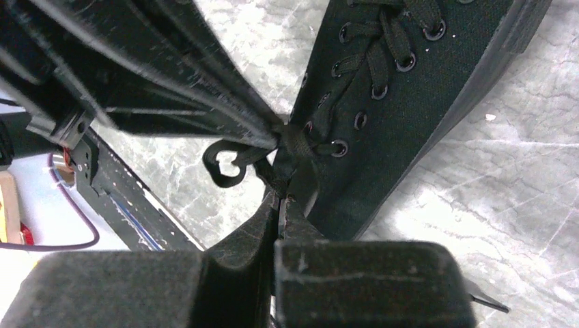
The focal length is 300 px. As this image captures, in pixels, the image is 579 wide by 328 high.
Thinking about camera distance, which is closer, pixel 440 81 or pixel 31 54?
pixel 31 54

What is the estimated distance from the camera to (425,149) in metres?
0.146

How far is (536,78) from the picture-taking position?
0.138 meters

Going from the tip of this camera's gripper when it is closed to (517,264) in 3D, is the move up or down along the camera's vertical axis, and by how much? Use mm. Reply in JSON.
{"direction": "down", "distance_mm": 37}

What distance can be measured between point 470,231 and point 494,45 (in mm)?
104

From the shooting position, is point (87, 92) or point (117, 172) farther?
point (117, 172)

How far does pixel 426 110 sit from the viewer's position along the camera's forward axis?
135 mm

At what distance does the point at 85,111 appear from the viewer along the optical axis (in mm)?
131

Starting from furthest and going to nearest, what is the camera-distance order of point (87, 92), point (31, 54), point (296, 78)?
point (296, 78) → point (87, 92) → point (31, 54)

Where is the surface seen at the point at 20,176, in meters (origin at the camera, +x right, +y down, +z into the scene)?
(-0.585, 0.030, 0.624)

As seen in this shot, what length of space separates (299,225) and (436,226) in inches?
4.67

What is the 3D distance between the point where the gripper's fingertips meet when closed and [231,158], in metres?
0.123

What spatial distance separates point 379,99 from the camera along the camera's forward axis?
0.447ft

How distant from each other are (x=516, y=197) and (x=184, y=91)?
170mm

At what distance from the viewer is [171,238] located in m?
0.353

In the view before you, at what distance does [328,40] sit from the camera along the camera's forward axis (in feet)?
0.477

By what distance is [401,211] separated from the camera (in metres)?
0.190

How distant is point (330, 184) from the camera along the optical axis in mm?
158

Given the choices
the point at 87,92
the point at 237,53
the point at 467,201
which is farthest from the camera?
the point at 237,53

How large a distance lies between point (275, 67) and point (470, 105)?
0.130 meters

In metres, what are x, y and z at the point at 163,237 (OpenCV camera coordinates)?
(-0.162, 0.092, 0.363)

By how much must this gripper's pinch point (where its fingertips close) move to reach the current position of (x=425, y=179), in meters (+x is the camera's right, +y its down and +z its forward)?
(0.084, -0.009, 0.028)

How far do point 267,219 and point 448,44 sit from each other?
10.2 centimetres

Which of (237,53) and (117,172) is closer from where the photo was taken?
(237,53)

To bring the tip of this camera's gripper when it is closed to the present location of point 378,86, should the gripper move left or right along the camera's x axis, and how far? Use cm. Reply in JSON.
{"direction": "right", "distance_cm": 4.3}

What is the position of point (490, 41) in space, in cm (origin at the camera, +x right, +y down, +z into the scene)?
(7.9, -4.9, 11.8)
